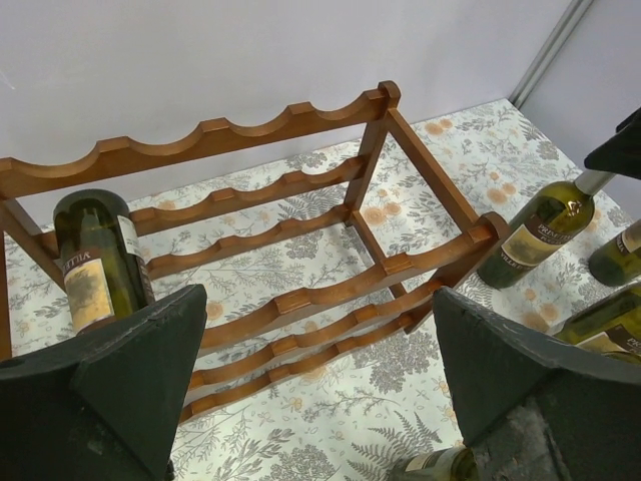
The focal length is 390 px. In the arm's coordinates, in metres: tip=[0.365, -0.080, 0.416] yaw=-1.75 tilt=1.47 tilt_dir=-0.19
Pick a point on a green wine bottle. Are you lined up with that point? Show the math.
Green wine bottle: at (107, 286)
Where the gripper would land, going straight down: (277, 443)
Error right in the image ≈ -0.171 m
Error up in the image ≈ 0.101 m
Image right, in the arm's axes = (cos(yaw), sin(yaw)) = (cos(-1.75), sin(-1.75)) = (-0.178, -0.984)
Image up, in the arm's axes = (-sin(yaw), cos(yaw)) = (0.984, -0.178)
Move = error right * image right + error up * image up = -0.171 * (-0.178, -0.984) + 0.101 * (0.984, -0.178) = (0.130, 0.150) m
New position = tip + move = (0.365, -0.080) + (0.130, 0.150) = (0.495, 0.070) m
Length of the move = sqrt(0.130^2 + 0.150^2) = 0.198 m
Lined up (within 0.02 m)? 0.198 >= 0.02, so no
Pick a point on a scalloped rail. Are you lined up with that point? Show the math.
Scalloped rail: at (205, 405)
Where the gripper would land, going straight down: (277, 443)
Error right in the image ≈ -0.087 m
Error up in the image ≈ 0.033 m
Image right, in the arm's axes = (cos(yaw), sin(yaw)) = (cos(-1.75), sin(-1.75)) = (-0.178, -0.984)
Image up, in the arm's axes = (-sin(yaw), cos(yaw)) = (0.984, -0.178)
Move = error right * image right + error up * image up = -0.087 * (-0.178, -0.984) + 0.033 * (0.984, -0.178) = (0.048, 0.080) m
New position = tip + move = (0.365, -0.080) + (0.048, 0.080) = (0.413, 0.000) m
Length of the move = sqrt(0.048^2 + 0.080^2) = 0.093 m
Lined up (within 0.02 m)? 0.093 >= 0.02, so no
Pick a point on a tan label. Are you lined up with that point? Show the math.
Tan label: at (85, 281)
Where the gripper would land, going straight down: (277, 443)
Error right in the image ≈ -0.192 m
Error up in the image ≈ 0.105 m
Image right, in the arm's axes = (cos(yaw), sin(yaw)) = (cos(-1.75), sin(-1.75)) = (-0.178, -0.984)
Image up, in the arm's axes = (-sin(yaw), cos(yaw)) = (0.984, -0.178)
Move = error right * image right + error up * image up = -0.192 * (-0.178, -0.984) + 0.105 * (0.984, -0.178) = (0.137, 0.170) m
New position = tip + move = (0.365, -0.080) + (0.137, 0.170) = (0.502, 0.090) m
Length of the move = sqrt(0.137^2 + 0.170^2) = 0.218 m
Lined up (within 0.02 m)? 0.218 >= 0.02, so no
